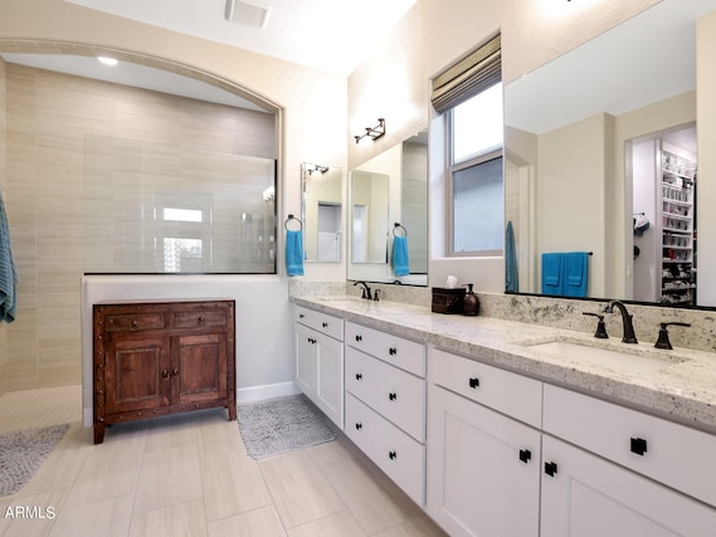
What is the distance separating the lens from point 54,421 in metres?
2.70

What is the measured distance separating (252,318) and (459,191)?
1.95 m

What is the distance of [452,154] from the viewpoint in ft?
7.63

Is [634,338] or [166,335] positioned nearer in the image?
[634,338]

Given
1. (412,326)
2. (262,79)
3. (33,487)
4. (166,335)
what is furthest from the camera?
(262,79)

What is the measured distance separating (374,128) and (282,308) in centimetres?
169

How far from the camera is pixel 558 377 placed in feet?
3.10

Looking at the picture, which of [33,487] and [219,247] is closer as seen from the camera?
[33,487]

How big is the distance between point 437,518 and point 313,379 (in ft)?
4.51

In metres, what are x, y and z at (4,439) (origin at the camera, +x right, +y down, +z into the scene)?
(-2.28, 1.11, 2.41)

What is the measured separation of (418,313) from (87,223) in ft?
9.20

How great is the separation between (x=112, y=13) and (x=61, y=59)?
0.95 m

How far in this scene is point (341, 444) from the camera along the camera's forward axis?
7.57 ft

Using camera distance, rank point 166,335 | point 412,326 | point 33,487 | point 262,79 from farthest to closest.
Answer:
point 262,79 → point 166,335 → point 33,487 → point 412,326

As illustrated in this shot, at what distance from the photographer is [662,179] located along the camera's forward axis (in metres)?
1.22

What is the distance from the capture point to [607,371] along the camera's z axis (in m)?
0.88

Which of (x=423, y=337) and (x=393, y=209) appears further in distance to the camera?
(x=393, y=209)

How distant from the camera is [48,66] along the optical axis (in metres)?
3.25

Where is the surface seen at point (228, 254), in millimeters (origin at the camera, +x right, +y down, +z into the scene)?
(-1112, -119, 3157)

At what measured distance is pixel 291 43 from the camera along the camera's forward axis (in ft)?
9.47

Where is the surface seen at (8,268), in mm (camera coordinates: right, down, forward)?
(-2763, 0, 2946)

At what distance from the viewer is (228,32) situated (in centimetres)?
277

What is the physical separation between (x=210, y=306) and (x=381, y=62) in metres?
2.27
